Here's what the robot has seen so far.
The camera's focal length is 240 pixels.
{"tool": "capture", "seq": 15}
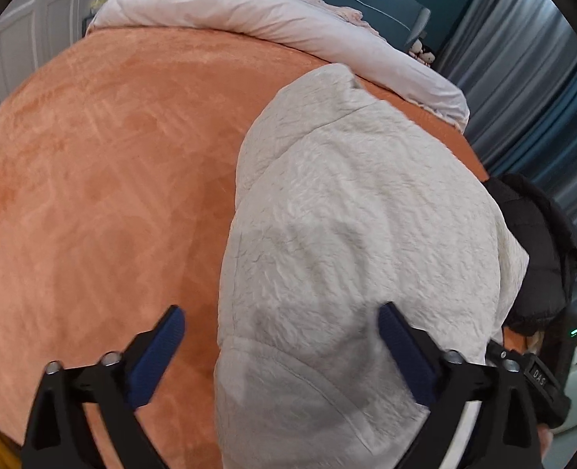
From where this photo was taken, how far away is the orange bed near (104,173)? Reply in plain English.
Its depth is about 8.6 inches.
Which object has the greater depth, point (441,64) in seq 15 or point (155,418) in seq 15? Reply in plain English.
Point (441,64) in seq 15 is deeper.
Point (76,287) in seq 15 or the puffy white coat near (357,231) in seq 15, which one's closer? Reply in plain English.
Going with the puffy white coat near (357,231) in seq 15.
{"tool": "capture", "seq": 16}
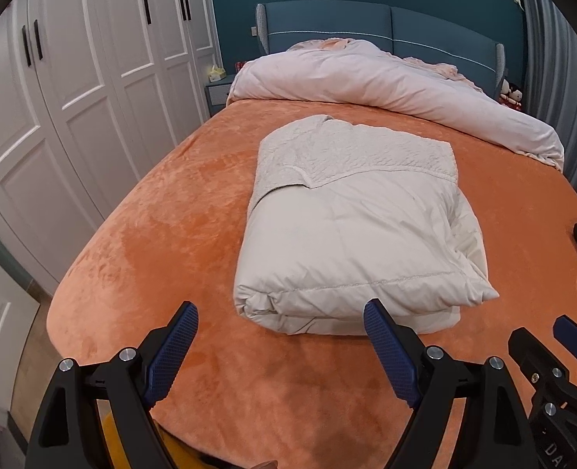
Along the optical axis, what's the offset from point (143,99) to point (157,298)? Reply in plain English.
Roughly -29.7 inches.
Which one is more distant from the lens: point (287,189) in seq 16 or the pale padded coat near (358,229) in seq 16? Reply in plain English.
Looks like point (287,189) in seq 16.
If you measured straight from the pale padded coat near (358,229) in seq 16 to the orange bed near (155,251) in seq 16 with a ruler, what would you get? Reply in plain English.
12.9 inches or so.
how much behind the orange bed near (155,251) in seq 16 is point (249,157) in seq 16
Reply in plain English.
8.1 inches farther.
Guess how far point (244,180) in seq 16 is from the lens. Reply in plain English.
I'd say 19.5 inches.
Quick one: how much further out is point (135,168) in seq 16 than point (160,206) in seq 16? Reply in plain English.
Around 26.8 inches deeper.
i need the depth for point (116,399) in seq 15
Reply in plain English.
Somewhere near 1.6 inches.
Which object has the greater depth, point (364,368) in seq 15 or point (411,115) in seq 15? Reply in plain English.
That would be point (411,115) in seq 15.
